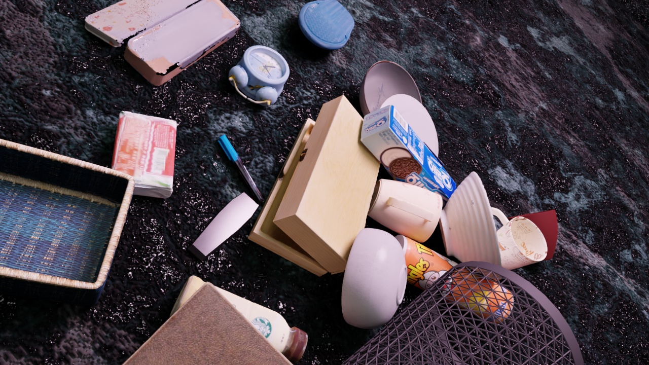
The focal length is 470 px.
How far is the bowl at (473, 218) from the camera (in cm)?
74.8
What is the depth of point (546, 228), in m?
0.853
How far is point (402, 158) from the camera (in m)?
0.748
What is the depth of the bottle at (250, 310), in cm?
55.9
